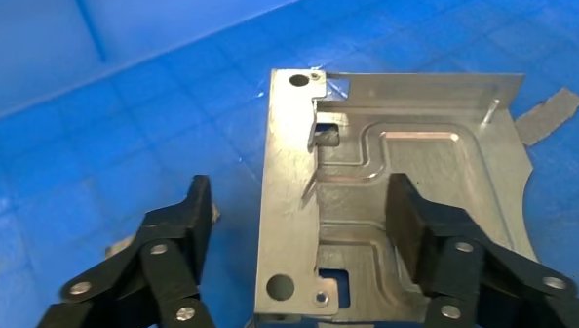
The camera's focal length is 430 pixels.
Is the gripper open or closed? Open
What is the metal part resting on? A blue surface
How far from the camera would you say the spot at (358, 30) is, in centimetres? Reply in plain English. Maybe 41.7 centimeters.
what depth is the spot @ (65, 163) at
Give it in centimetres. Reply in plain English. Roughly 31.3 centimeters from the viewpoint.
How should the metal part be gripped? Gently by its edges, without bending it
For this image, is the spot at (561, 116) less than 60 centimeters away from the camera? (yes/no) Yes
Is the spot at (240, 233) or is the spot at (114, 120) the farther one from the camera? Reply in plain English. The spot at (114, 120) is farther.
